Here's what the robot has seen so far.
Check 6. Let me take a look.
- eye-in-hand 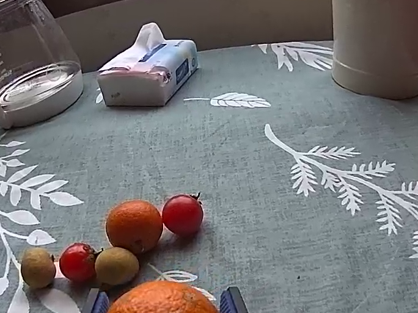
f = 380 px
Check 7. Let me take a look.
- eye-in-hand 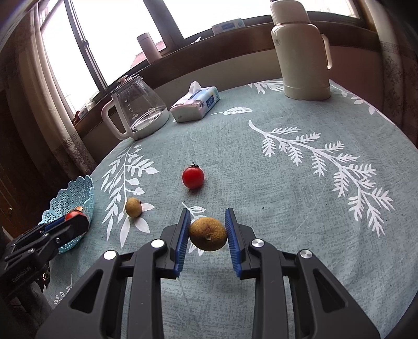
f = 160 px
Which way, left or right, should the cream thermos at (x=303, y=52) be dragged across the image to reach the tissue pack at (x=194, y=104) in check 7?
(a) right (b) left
b
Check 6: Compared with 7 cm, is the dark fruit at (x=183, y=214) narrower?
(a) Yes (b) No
a
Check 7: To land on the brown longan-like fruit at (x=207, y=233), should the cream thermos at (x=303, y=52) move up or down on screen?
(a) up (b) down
b
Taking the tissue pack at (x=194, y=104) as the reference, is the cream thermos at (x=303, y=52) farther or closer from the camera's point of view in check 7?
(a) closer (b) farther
a
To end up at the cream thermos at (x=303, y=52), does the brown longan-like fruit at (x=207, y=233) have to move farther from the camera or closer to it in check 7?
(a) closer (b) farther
b
